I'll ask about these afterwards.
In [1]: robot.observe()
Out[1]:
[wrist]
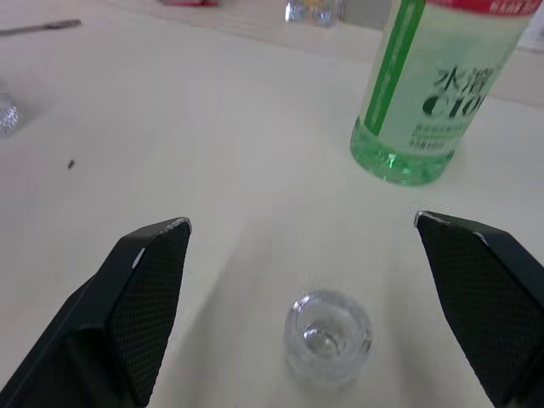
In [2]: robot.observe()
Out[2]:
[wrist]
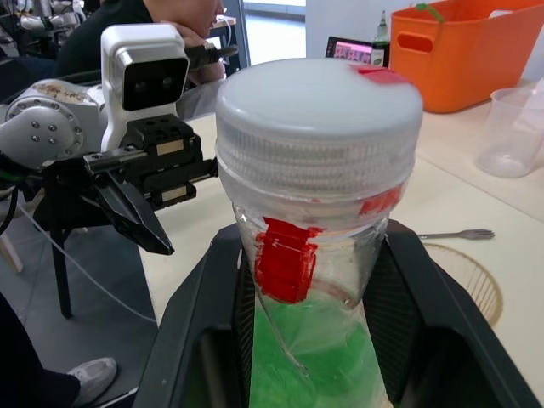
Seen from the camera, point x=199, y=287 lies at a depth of 6 cm.
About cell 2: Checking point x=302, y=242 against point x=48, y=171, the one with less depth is point x=302, y=242.
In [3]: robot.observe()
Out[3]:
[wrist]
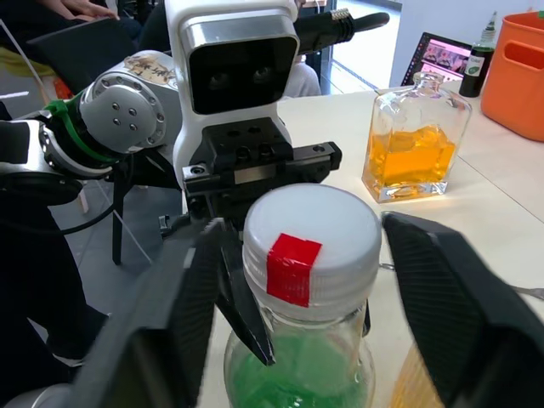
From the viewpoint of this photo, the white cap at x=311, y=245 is 8 cm away.
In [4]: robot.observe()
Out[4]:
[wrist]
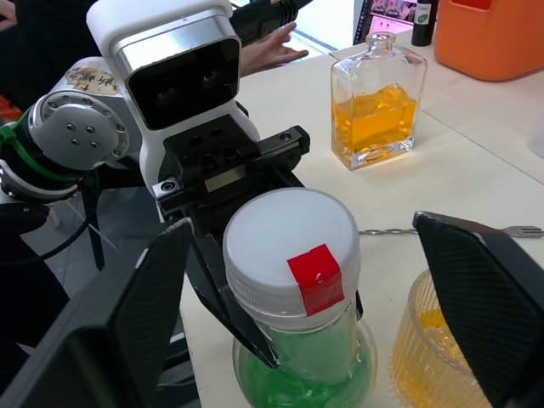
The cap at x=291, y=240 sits 9 cm from the camera.
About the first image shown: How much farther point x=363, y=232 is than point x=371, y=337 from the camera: 4 cm.
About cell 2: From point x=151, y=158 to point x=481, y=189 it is 39 cm.
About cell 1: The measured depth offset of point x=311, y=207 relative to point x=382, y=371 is 6 cm.
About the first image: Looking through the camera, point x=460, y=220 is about 9 cm away.
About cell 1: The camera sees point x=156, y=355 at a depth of 7 cm.
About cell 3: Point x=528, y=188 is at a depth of 42 cm.
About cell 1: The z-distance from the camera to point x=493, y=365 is 7 cm.
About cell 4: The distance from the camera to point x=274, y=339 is 10 cm.
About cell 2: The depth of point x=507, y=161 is 42 cm.
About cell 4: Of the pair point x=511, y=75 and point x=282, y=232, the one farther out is point x=511, y=75.
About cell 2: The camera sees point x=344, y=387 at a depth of 9 cm.
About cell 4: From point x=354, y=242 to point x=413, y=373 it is 16 cm.
